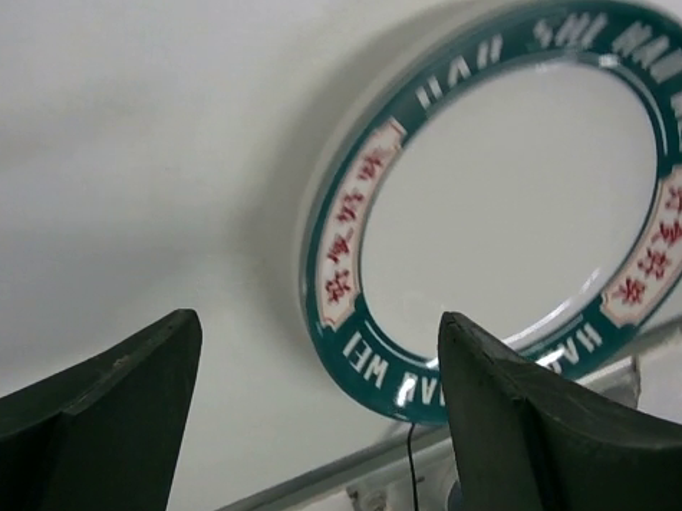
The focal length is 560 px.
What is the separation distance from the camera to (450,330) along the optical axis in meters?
0.136

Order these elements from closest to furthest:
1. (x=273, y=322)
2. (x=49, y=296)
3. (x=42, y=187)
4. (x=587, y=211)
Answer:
(x=42, y=187)
(x=49, y=296)
(x=273, y=322)
(x=587, y=211)

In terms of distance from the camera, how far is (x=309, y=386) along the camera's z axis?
10.79 inches

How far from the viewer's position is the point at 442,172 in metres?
0.228

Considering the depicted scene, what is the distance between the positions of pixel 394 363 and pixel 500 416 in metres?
0.155

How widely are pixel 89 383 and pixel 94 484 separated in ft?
0.052

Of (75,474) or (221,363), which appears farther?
(221,363)

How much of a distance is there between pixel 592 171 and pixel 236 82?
16.2 cm

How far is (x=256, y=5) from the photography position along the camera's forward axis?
18.0 centimetres

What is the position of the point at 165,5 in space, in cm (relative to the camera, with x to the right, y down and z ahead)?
(-5.4, -7.7, 17.2)

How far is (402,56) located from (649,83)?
98 mm

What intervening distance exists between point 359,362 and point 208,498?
0.129m

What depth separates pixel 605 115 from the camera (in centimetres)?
23.2

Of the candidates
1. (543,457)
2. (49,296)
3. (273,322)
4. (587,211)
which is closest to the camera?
(543,457)

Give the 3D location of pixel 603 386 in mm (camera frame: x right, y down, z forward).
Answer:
(167, 84, 354)

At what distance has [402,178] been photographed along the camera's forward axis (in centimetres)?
22.4

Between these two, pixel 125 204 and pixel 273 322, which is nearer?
pixel 125 204

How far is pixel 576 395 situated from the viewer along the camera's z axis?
3.47 inches

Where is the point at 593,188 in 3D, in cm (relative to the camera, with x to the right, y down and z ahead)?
(11.7, -3.1, 25.9)

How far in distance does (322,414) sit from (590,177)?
6.79 inches

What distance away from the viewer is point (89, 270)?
20.7 cm

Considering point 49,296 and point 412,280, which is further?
point 412,280

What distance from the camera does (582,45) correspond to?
0.197m
